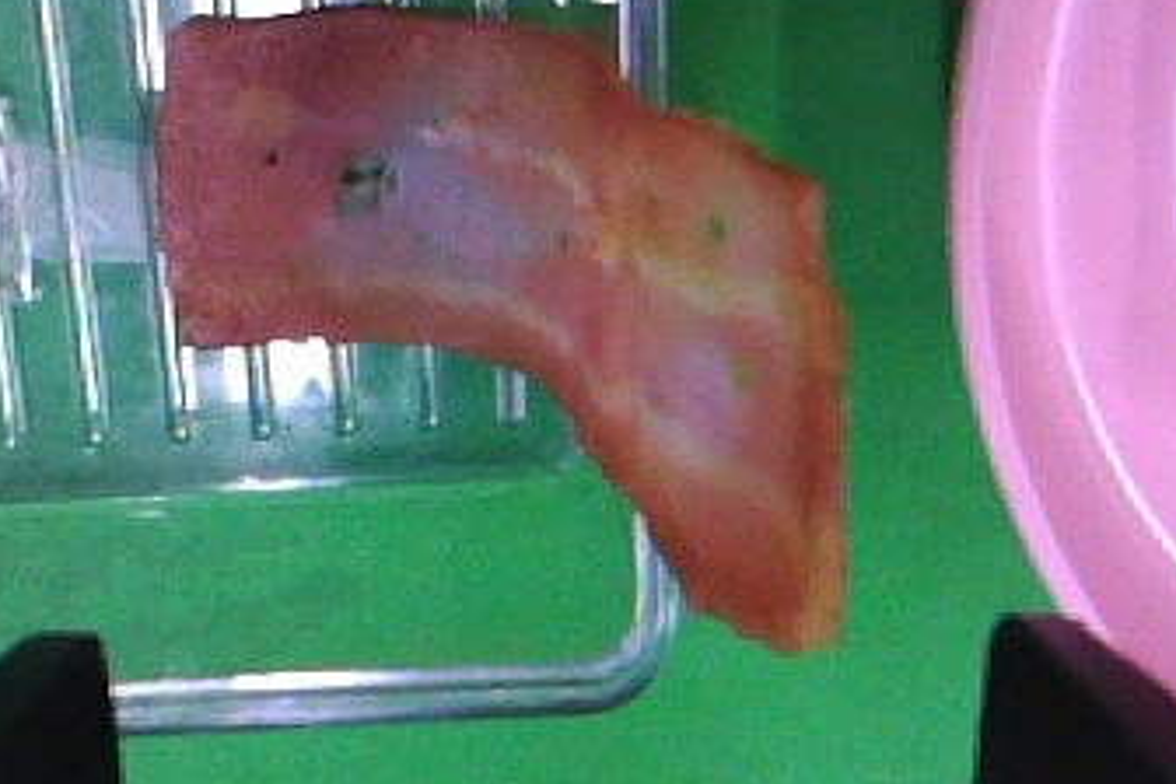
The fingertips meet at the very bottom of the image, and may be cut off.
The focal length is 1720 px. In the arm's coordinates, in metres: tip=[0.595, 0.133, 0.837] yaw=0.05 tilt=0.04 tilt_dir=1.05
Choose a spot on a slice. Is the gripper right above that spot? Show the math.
Slice: pixel (386, 176)
Where the gripper would land: (509, 309)
Error right in the picture ≈ -0.015 m
Error up in the picture ≈ 0.014 m
Picture right, in the arm's axes = (cos(yaw), sin(yaw)) = (cos(0.05), sin(0.05)) = (0.999, 0.050)
Picture up, in the arm's axes = (-sin(yaw), cos(yaw)) = (-0.050, 0.999)
Move = error right · picture right + error up · picture up = -0.015 · (0.999, 0.050) + 0.014 · (-0.050, 0.999) = (-0.016, 0.013) m
New position = tip + move = (0.595, 0.133) + (-0.016, 0.013) = (0.579, 0.146) m
Distance to move = √((-0.016)² + 0.013²) = 0.021 m
Lined up (within 0.02 m)? 0.021 ≥ 0.02, so no
